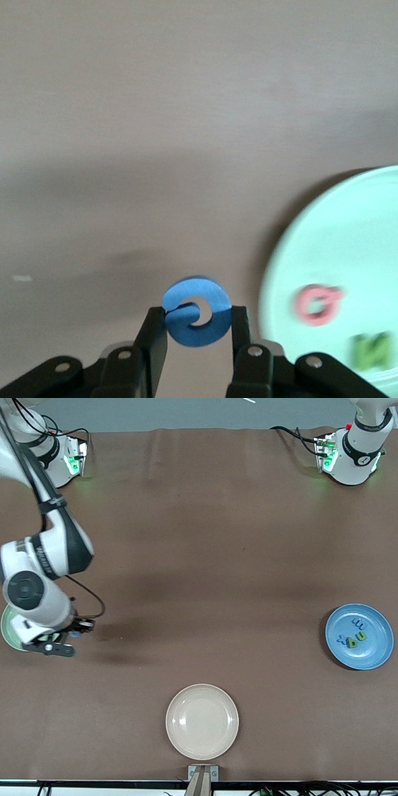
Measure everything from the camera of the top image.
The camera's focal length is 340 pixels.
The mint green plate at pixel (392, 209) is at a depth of 24.7 centimeters.
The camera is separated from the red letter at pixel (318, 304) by 25.5 centimeters.
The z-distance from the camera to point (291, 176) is 24.4 centimeters.
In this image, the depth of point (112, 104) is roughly 23.1 centimeters.
